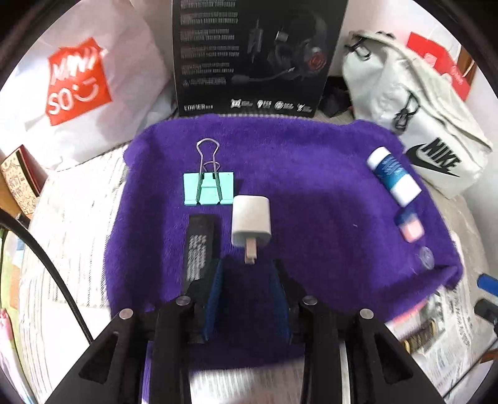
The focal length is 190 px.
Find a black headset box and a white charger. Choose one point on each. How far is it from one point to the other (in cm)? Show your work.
Black headset box: at (246, 56), depth: about 17.2 cm
White charger: at (251, 226), depth: about 12.3 cm
Offset across the image: about 20.0 cm
Depth offset = 17.2 - 12.3 = 4.9 cm
Total distance = sqrt(offset across the image^2 + depth offset^2) = sqrt(20.0^2 + 4.9^2) = 20.6 cm
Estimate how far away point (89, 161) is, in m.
0.185
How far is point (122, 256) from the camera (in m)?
0.101
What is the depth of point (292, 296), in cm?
8.1
